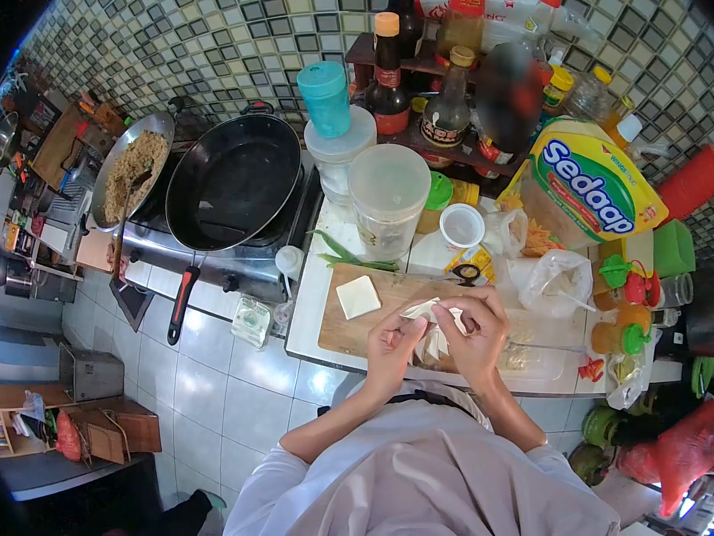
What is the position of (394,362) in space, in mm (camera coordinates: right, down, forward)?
(40, 101, 282)

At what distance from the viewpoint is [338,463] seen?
21.2 cm

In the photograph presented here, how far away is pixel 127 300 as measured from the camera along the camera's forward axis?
1.428 m

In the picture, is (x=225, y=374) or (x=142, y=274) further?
(x=225, y=374)

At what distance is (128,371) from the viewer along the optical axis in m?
1.339

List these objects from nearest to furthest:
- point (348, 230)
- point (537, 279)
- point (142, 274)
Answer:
point (537, 279) → point (348, 230) → point (142, 274)

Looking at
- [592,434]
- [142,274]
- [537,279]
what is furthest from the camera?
[592,434]

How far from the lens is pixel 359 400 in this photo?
295mm

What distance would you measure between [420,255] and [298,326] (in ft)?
0.811

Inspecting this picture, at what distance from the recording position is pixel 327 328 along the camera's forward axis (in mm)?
401

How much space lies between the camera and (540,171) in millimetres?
299

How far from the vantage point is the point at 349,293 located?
401 mm

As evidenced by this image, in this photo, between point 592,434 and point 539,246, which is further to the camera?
point 592,434

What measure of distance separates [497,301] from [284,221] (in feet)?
1.585

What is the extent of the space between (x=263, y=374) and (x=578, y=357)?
4.496ft

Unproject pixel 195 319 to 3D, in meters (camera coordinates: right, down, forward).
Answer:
(-0.948, 0.292, 1.380)

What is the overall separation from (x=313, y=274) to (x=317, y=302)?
0.159 ft

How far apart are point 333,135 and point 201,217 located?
449mm

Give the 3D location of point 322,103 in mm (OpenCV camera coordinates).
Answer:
(-38, -170, 248)

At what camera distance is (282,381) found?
1296 mm

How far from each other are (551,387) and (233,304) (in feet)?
2.528

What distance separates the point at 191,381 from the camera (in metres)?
1.324
